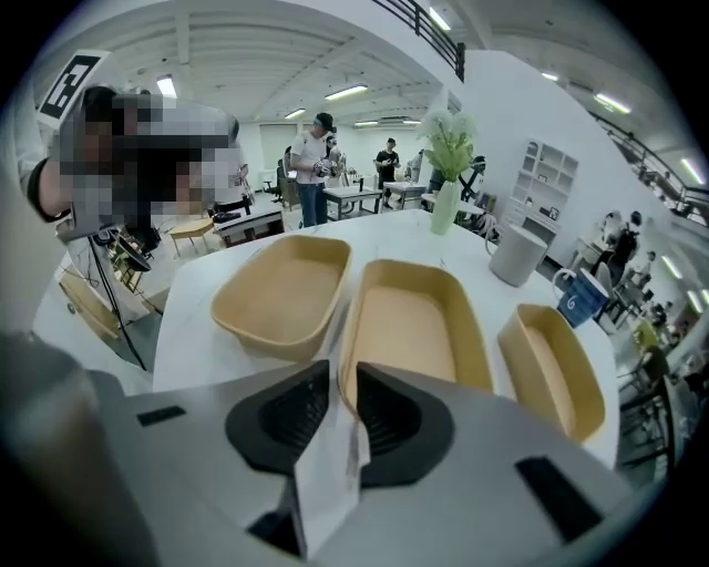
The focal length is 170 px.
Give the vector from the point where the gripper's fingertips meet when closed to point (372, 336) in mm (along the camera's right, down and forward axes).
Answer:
(34, 2, 57)

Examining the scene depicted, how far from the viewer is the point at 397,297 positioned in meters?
0.177

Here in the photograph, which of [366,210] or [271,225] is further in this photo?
[366,210]

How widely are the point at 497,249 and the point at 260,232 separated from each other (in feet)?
6.365

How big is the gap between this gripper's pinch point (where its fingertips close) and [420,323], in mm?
89

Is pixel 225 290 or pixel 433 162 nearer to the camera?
pixel 225 290

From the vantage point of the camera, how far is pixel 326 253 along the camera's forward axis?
23.7cm

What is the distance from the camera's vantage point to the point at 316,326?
167 mm

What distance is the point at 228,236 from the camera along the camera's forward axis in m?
1.441

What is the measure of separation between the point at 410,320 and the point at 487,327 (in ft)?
0.368

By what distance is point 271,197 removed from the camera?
426.2 cm

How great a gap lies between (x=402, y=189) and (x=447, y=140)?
253.4cm

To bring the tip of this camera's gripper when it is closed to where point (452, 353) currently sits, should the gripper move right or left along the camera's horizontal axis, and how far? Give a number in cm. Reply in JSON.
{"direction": "right", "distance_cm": 10.2}

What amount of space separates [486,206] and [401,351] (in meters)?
3.341

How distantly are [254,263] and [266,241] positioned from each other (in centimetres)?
15.1

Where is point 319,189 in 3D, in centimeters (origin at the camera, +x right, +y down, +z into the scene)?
(-33.2, -114.6, 189.6)

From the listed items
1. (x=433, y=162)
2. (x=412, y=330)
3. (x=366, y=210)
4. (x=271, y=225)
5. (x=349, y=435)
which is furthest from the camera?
(x=366, y=210)

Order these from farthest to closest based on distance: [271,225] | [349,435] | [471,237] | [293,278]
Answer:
[271,225] → [471,237] → [293,278] → [349,435]

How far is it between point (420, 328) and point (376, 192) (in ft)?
7.408

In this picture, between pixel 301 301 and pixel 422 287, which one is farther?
pixel 301 301

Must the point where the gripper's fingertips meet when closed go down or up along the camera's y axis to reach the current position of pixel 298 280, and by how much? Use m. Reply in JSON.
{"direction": "up", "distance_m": 0.055}

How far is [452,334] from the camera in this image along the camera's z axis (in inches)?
5.32

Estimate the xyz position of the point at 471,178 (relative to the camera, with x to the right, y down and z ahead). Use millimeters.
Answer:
(1462, -1215, 1496)

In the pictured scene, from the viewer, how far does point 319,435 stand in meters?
0.098

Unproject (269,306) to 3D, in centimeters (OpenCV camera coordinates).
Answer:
(-9.0, 2.8, 18.5)

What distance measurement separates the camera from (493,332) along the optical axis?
0.539 feet

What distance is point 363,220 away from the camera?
40.8 cm
